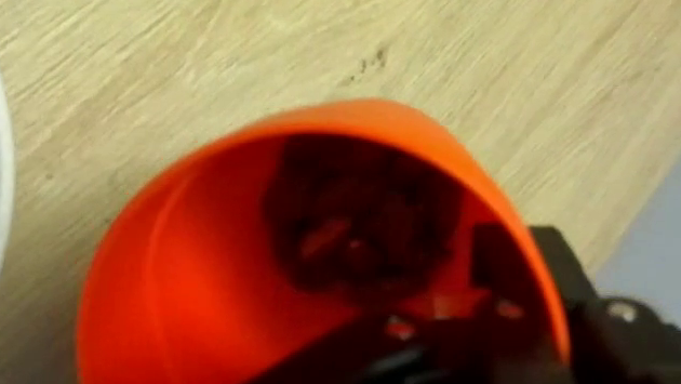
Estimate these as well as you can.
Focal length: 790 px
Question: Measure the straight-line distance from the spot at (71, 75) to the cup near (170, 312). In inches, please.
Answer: Roughly 4.2 inches.

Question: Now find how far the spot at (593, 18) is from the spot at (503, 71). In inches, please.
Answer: Roughly 3.6 inches.

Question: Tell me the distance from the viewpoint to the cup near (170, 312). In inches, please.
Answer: Roughly 7.2 inches.

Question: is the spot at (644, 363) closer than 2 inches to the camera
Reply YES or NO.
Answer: NO.

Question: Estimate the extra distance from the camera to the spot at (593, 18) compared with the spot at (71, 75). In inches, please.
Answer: Roughly 8.2 inches.

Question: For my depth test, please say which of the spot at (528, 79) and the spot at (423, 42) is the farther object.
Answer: The spot at (528, 79).

